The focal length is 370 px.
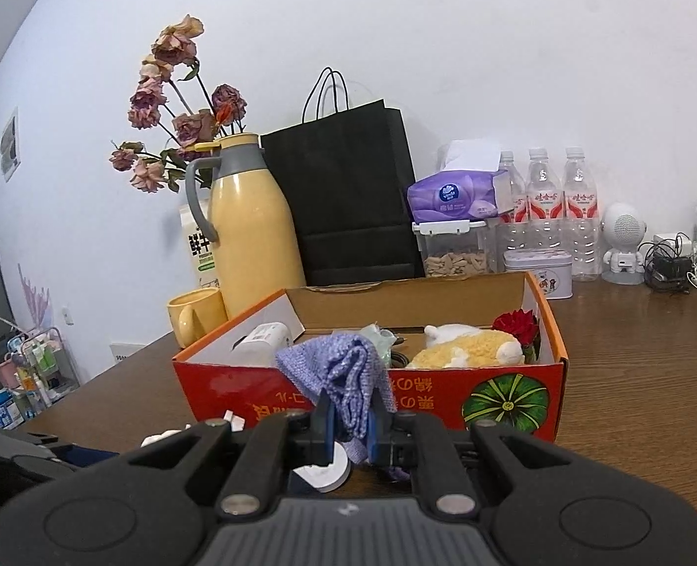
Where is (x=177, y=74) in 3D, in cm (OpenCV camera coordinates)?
(-43.8, -54.8, 76.2)

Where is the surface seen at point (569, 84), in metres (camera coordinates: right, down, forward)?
(0.382, -0.356, 0.488)

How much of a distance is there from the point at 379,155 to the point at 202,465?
544 mm

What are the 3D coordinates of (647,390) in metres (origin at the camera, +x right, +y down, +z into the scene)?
(0.266, 0.089, 0.234)

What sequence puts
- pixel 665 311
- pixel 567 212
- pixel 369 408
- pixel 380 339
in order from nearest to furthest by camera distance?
1. pixel 369 408
2. pixel 380 339
3. pixel 665 311
4. pixel 567 212

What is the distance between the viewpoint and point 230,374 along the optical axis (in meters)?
0.286

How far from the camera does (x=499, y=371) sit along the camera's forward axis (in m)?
0.209

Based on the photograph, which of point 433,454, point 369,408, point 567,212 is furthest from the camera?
point 567,212

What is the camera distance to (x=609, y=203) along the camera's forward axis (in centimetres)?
52.0

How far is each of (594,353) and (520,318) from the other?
0.338ft

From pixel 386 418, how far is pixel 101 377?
58.8 cm

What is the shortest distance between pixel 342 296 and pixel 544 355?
0.951 ft

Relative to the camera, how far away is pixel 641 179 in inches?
18.95

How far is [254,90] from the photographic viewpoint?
2.344 ft

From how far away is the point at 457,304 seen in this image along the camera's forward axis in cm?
43.8

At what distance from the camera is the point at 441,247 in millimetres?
539

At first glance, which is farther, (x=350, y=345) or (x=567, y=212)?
(x=567, y=212)

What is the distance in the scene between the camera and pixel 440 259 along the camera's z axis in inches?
21.47

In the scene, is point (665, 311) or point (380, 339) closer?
point (380, 339)

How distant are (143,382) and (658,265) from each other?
0.840m

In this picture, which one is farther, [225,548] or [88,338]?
[88,338]

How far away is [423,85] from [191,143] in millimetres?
423

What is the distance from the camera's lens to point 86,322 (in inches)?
50.22
